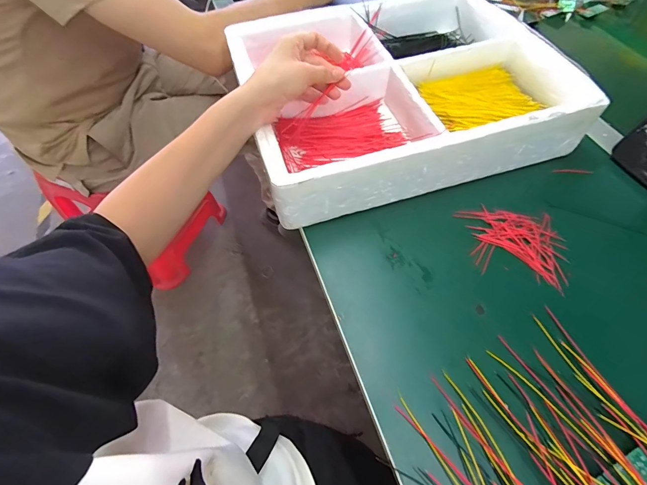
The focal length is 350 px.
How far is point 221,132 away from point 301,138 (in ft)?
0.393

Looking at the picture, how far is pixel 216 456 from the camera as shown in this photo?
0.264 metres

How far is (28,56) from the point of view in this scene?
55.7cm

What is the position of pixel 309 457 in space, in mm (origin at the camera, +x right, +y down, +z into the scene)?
(-17, 247, 412)

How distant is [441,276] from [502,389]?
0.370ft

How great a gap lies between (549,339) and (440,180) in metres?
0.190

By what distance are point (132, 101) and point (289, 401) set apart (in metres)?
0.860

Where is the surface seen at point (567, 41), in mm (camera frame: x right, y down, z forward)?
(582, -482, 830)

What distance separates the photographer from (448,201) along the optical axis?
40.5 centimetres

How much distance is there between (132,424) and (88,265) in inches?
4.67

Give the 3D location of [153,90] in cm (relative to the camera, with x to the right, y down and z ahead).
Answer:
(-37.9, -34.0, 76.8)

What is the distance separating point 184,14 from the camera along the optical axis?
49.2 cm

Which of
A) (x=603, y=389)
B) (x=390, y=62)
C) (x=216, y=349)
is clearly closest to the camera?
(x=603, y=389)

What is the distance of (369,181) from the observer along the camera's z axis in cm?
36.2

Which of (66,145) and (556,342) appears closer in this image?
(556,342)

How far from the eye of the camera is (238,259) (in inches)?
48.60

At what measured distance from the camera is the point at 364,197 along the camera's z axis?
383 millimetres

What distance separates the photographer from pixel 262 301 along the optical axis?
45.77 inches

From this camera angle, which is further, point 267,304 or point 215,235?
point 215,235

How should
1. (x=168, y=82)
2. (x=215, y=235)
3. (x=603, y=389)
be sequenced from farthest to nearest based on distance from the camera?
(x=215, y=235), (x=168, y=82), (x=603, y=389)

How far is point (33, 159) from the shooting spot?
71.8 centimetres

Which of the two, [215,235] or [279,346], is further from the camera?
[215,235]

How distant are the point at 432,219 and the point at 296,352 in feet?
2.602
